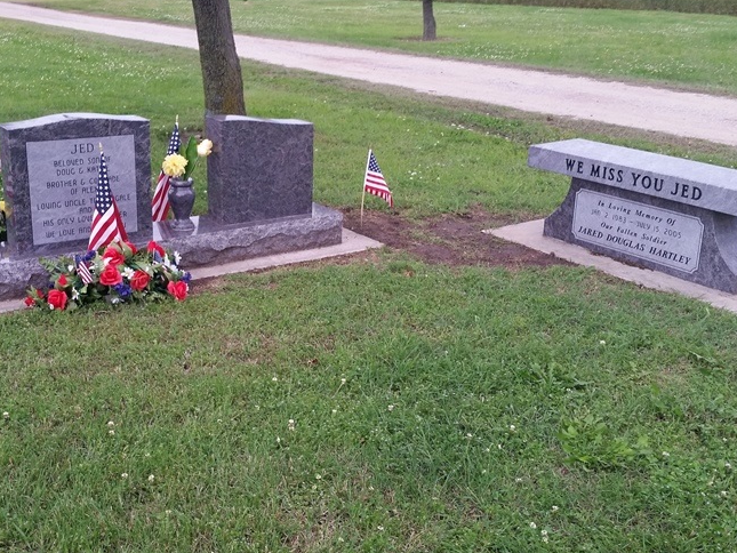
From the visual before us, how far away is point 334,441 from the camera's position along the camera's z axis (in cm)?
416

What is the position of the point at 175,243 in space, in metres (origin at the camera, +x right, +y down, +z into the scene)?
(-1.36, -0.23, 6.40)

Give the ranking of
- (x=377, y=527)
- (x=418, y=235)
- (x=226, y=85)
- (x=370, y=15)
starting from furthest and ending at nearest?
(x=370, y=15)
(x=226, y=85)
(x=418, y=235)
(x=377, y=527)

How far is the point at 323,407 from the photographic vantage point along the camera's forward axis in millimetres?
4446

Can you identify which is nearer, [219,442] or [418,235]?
[219,442]

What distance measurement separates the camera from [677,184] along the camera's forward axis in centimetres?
646

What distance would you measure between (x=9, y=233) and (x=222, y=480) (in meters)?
3.10

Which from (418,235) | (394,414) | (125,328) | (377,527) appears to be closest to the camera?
(377,527)

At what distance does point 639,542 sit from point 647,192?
3.58m

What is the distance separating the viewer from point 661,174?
6.54m

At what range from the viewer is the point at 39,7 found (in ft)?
116

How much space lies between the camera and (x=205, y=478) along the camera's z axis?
3.82 m

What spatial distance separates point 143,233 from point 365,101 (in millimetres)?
7989

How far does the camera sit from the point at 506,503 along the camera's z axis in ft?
12.5

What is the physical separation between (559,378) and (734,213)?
2.10 m

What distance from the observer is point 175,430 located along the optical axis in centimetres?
417

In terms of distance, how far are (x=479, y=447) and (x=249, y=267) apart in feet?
9.56

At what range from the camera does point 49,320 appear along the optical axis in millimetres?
5400

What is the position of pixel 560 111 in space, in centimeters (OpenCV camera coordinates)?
(275, -237, 1341)

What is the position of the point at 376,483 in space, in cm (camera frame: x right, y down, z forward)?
(3, 87, 389)

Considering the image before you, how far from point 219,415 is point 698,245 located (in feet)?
12.7

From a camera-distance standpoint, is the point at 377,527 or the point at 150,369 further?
the point at 150,369

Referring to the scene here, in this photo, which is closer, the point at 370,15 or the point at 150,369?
the point at 150,369
